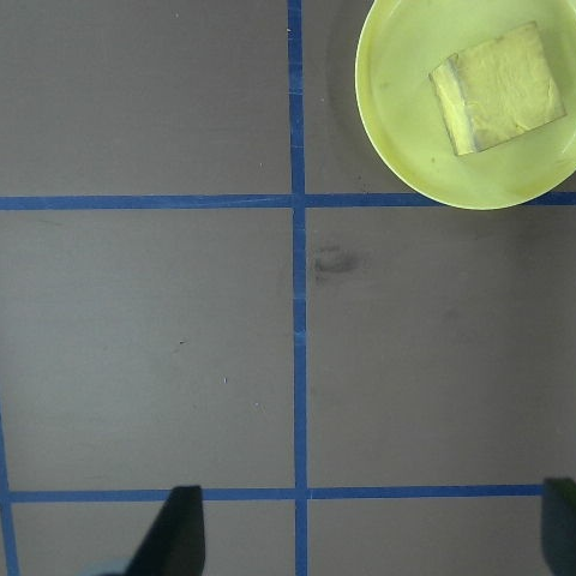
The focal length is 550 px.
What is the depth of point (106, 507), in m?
0.46
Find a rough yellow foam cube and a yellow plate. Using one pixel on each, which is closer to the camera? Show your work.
Rough yellow foam cube: pixel (496, 87), depth ~ 34.0 cm
Yellow plate: pixel (408, 35), depth ~ 39.0 cm
Comparison: 34.0 < 39.0
Closer to the camera: rough yellow foam cube
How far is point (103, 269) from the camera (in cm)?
42.0
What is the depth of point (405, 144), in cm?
40.3
